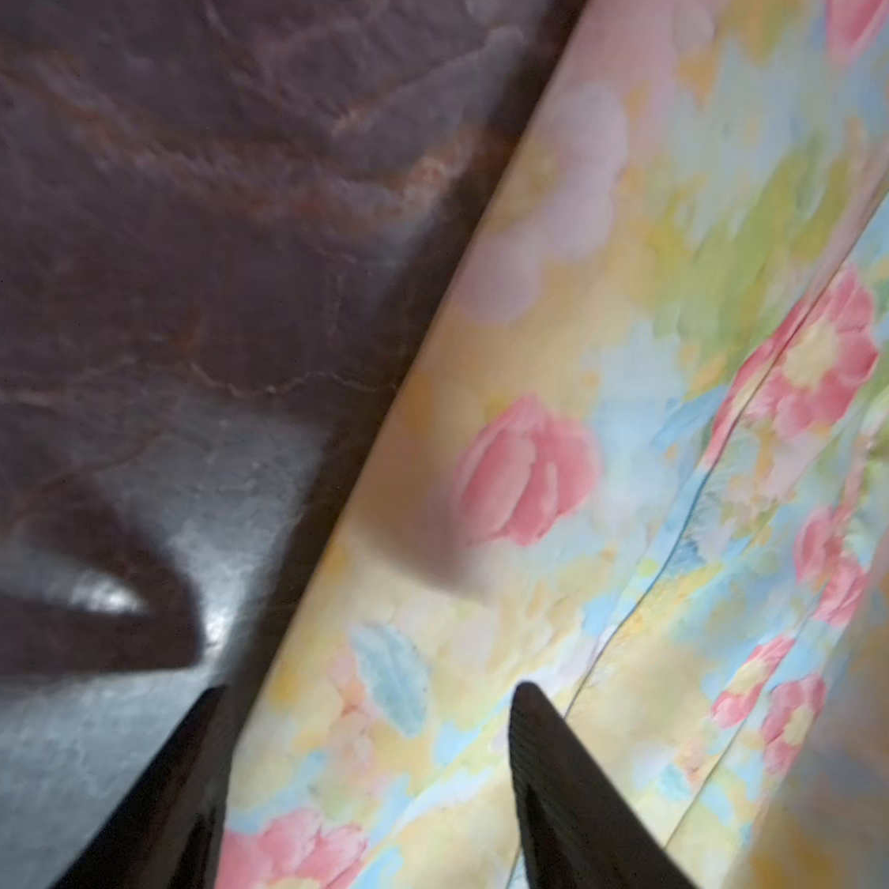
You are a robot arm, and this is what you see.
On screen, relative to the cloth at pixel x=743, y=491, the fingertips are lower.
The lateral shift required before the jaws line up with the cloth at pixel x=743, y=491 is 10.6cm right.
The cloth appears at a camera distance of 15.1cm.
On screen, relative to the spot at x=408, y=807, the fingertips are higher.
